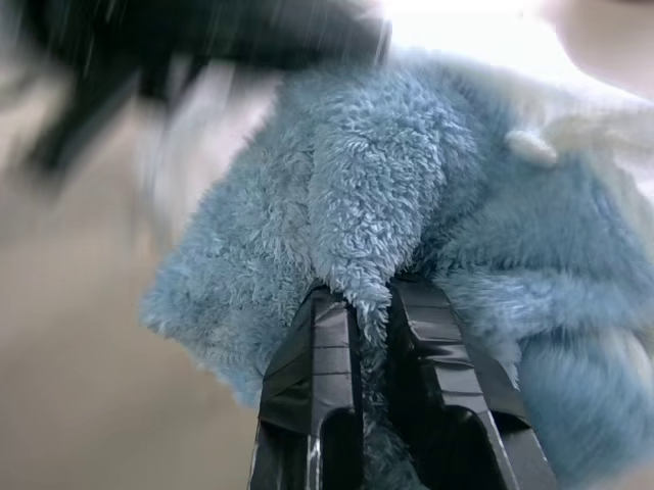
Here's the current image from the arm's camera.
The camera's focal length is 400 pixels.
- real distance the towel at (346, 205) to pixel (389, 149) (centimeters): 1.6
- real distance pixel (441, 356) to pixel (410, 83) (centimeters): 6.4
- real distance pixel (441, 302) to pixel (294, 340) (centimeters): 2.7
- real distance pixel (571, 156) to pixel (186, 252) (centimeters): 9.1
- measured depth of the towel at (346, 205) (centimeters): 8.5
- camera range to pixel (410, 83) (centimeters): 9.5
